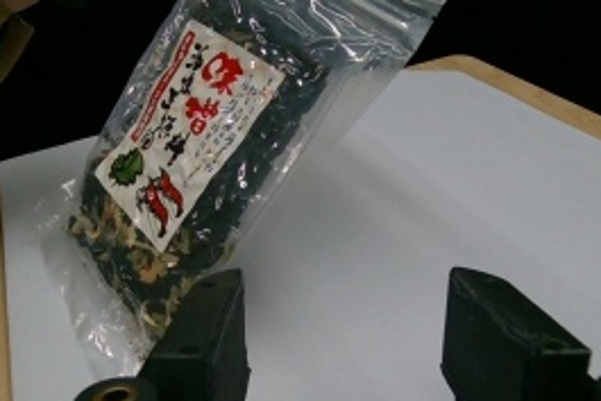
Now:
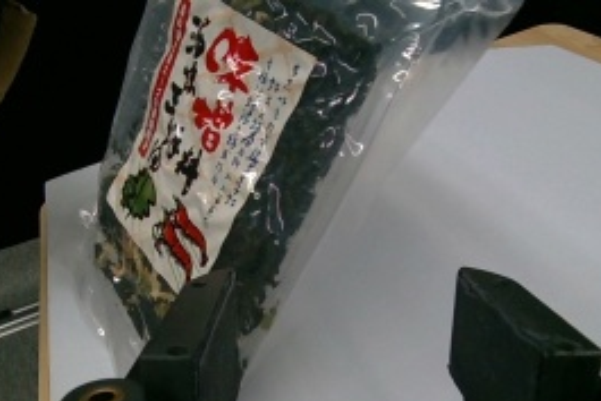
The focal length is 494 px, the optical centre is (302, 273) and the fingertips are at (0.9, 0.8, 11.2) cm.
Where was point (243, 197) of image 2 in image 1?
[219, 165]
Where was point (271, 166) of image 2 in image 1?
[243, 145]
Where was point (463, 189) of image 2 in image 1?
[388, 173]
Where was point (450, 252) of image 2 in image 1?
[386, 222]
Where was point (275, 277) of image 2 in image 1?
[236, 221]
